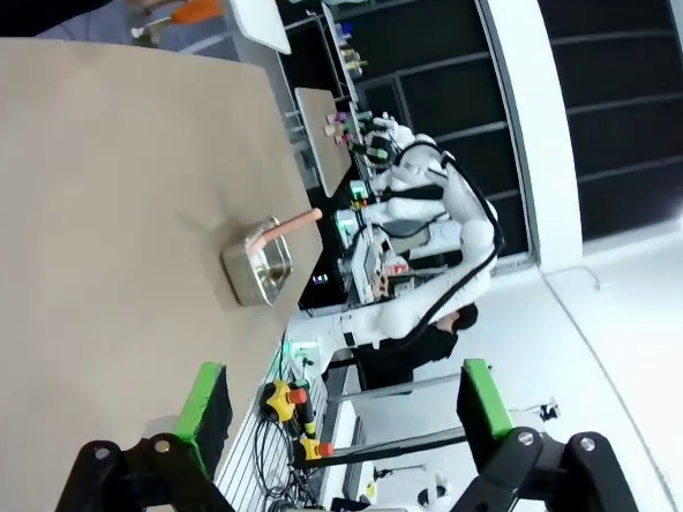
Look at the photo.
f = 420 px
Pixel x=547, y=349 is how far from pixel x=505, y=108? In metres, please. Answer in JSON. Answer: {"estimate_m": 2.81}
Camera-to-pixel x=505, y=108 range? In metres, please. Answer in JSON. Answer: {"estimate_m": 4.52}
please estimate depth for pixel x=331, y=16
In metres, please. Answer in JSON. Answer: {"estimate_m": 4.35}
depth from camera for pixel x=433, y=316
In metres, please. Answer in JSON. Answer: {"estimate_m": 1.11}
What's the distance to pixel x=577, y=185 from the camera position? In metres, please. Answer in JSON. Answer: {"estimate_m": 4.56}
Estimate how far from the lens pixel x=643, y=281 is. In metres, please. Answer in JSON. Answer: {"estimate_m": 3.79}
How far does pixel x=667, y=213 lie from the point of view of this shot? In metres, please. Answer in JSON. Answer: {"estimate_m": 4.43}
